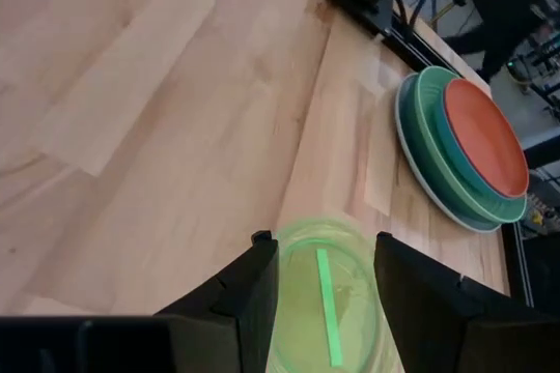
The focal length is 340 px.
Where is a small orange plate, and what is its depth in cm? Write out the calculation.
Location: (480, 125)
Edge pixels: (453, 80), (520, 196)
Apparent size = sqrt((520 - 453)**2 + (196 - 80)**2) = 134 px
Actual size ~ 19.1 cm
Distance from the camera = focal length * actual size / apparent size = 340 * 19.1 / 134 = 48.5 cm
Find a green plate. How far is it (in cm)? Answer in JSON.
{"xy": [501, 210], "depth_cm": 45.0}
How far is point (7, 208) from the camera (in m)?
0.191
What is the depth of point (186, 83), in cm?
29.4
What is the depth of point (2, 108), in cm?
20.8
